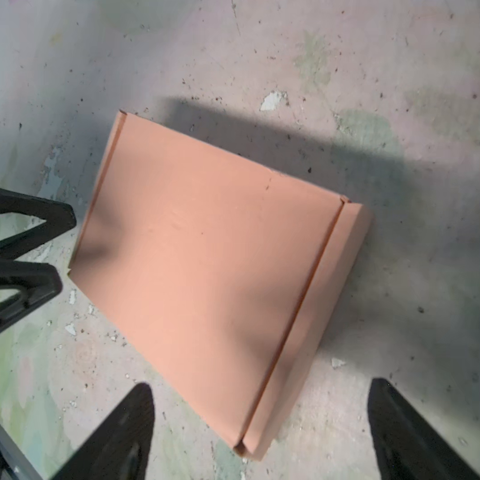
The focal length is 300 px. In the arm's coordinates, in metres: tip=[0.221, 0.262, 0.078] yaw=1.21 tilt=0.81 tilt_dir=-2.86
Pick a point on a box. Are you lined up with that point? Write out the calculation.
Box: pixel (215, 254)
Going straight down, the gripper lands at: (287, 374)
Offset right in the picture ≈ -0.035 m
Offset up in the picture ≈ 0.044 m
Picture right, in the arm's axes = (cos(yaw), sin(yaw)) = (cos(1.21), sin(1.21)) = (0.353, 0.936)
Picture up, in the arm's axes = (-sin(yaw), cos(yaw)) = (-0.936, 0.353)
Move = offset right × picture right + offset up × picture up = -0.035 × (0.353, 0.936) + 0.044 × (-0.936, 0.353) = (-0.054, -0.017) m
Goal = tip + move = (0.221, 0.262) + (-0.054, -0.017) = (0.167, 0.245) m
Distance to move = √((-0.054)² + (-0.017)²) = 0.057 m
Lined up (within 0.02 m)? 0.057 ≥ 0.02, so no
